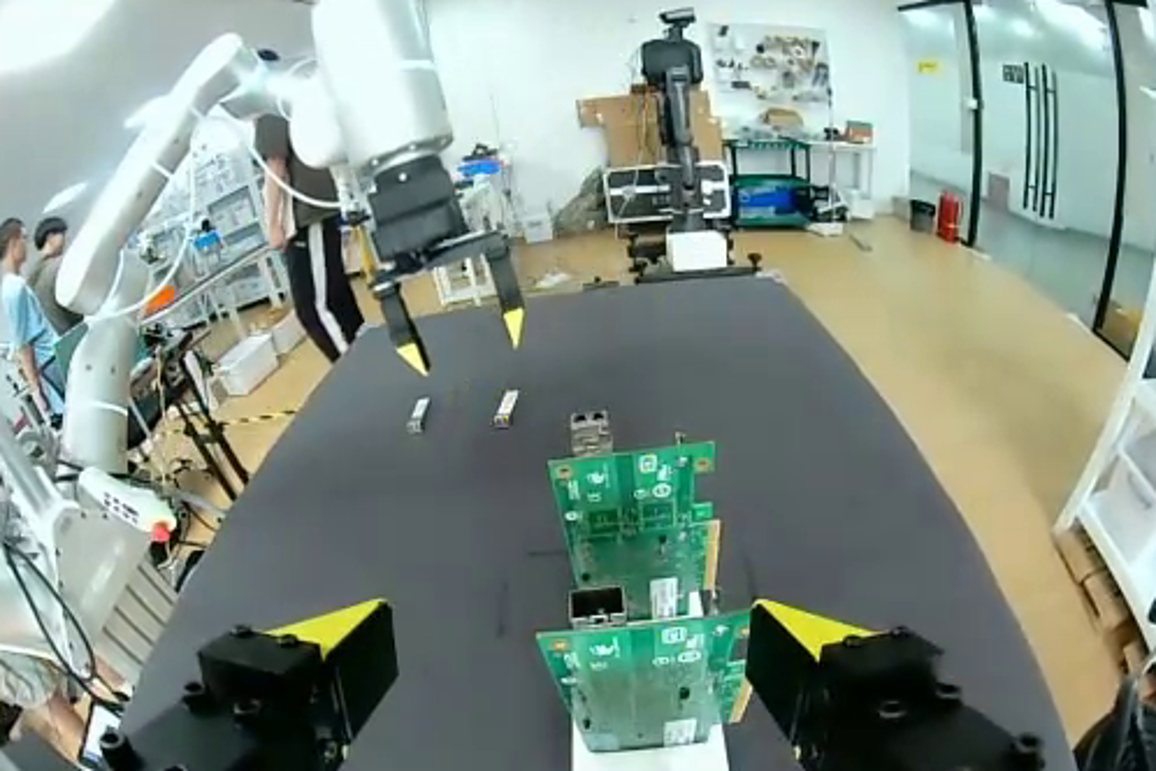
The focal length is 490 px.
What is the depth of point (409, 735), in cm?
23.5
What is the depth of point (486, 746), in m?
0.228
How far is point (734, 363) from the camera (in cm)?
50.5
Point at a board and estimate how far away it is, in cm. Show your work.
Position in the image: (632, 516)
Edge pixels: (567, 543), (707, 526)
Span in pixels = √((707 - 567)² + (543 - 526)²) = 141 px
True span ≈ 6.2 cm
Depth = focal length · true span / span in pixels = 490 · 6.2 / 141 = 21.5 cm
